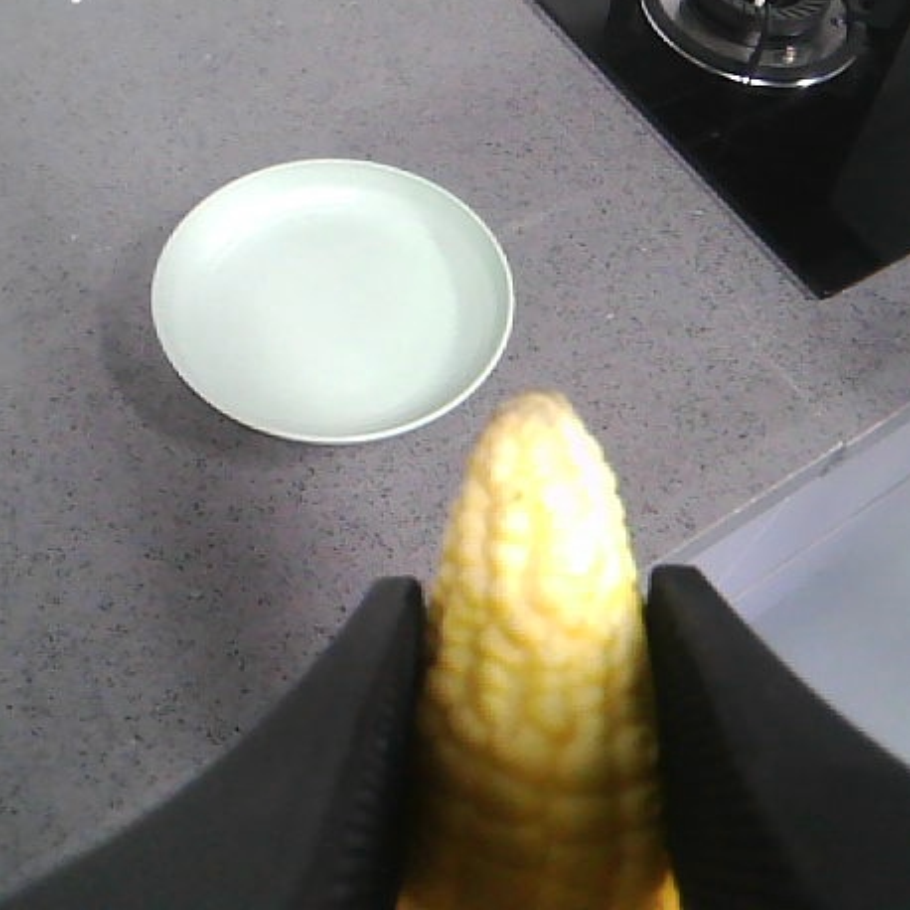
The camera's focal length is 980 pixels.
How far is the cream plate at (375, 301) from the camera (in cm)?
52.8
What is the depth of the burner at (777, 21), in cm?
77.2
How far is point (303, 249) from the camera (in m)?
0.581
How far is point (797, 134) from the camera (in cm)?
70.5
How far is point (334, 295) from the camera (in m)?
0.568
